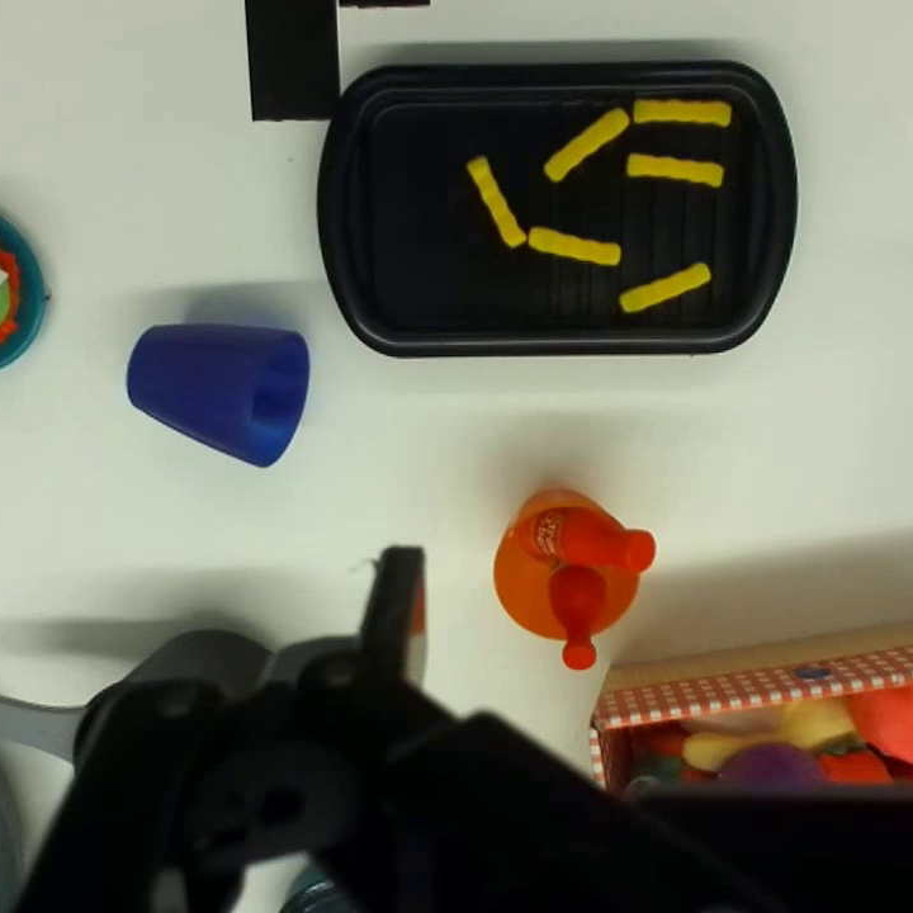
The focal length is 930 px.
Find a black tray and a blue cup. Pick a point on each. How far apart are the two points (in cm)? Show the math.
Black tray: at (445, 293), depth: about 53.1 cm
Blue cup: at (214, 372), depth: about 48.6 cm
Difference across the image: about 12.8 cm
Depth difference = 53.1 - 48.6 = 4.5 cm
Distance = sqrt(difference across the image^2 + depth difference^2) = sqrt(12.8^2 + 4.5^2) = 13.6 cm
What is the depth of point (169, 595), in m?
0.585
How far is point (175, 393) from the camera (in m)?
0.493
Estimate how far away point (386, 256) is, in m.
0.527
